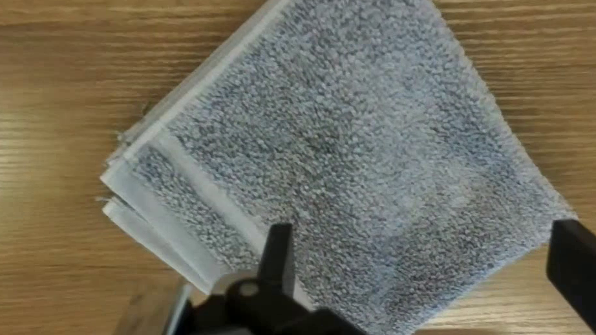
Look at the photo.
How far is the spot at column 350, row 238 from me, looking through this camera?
approx. 248mm
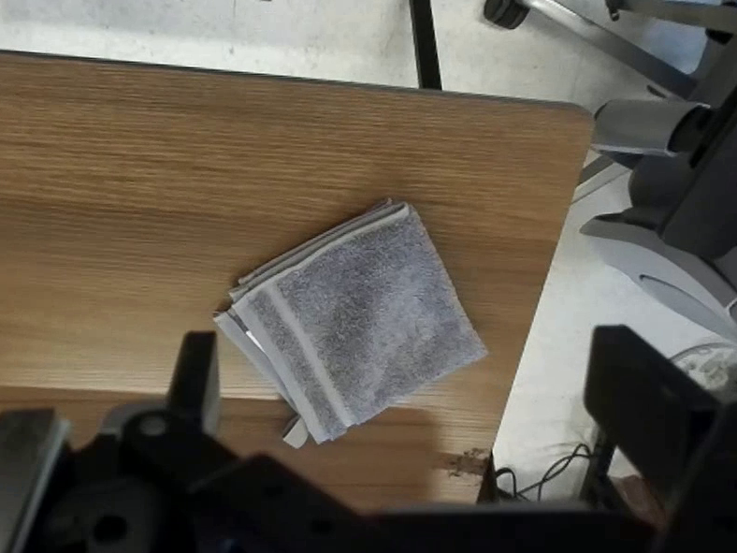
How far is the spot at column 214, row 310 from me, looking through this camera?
approx. 575mm
